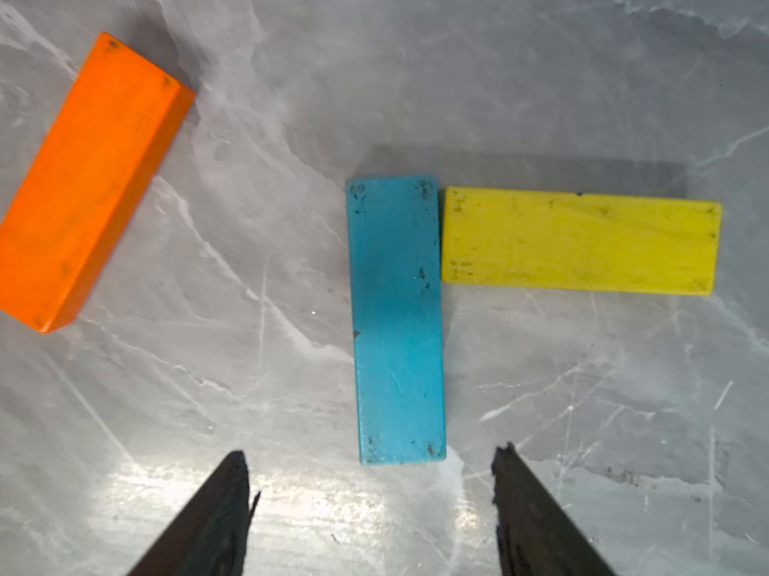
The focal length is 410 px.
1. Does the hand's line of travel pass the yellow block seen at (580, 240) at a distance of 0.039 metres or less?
no
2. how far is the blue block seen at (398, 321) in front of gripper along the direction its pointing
0.05 metres
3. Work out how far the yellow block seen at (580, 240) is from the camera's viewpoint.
0.13 metres
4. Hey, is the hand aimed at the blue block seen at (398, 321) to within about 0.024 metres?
yes
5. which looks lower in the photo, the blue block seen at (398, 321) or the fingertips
the fingertips
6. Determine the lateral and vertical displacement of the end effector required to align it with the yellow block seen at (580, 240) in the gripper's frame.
0.07 metres right, 0.03 metres up
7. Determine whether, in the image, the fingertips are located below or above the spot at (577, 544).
above
